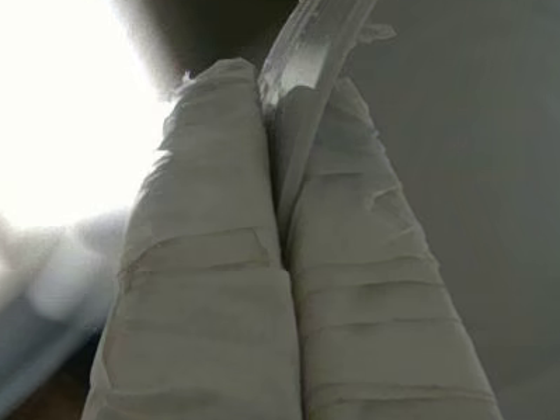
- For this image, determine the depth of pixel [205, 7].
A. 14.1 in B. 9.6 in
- A
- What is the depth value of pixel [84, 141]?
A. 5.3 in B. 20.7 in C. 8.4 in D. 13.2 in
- D
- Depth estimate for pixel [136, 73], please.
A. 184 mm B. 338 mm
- B
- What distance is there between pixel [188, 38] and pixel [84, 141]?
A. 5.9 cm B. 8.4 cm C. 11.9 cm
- A
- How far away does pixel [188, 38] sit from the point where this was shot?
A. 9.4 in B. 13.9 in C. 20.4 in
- B
